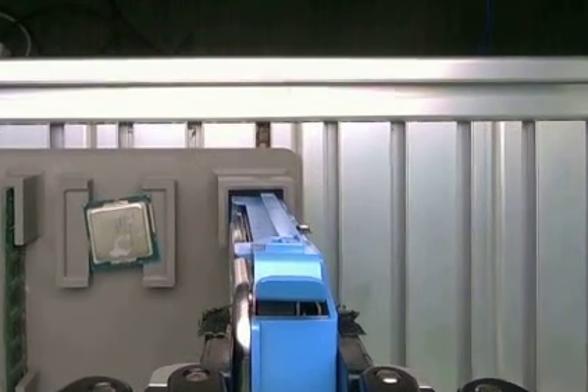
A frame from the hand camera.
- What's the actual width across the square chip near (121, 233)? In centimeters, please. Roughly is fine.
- It measures about 4 cm.
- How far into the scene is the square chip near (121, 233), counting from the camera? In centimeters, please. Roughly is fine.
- Roughly 30 cm.
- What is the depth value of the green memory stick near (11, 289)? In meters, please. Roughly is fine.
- It's roughly 0.29 m from the lens.
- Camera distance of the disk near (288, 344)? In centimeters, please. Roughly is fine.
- 13 cm or so.
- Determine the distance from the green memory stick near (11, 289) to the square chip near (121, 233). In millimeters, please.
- Around 63 mm.
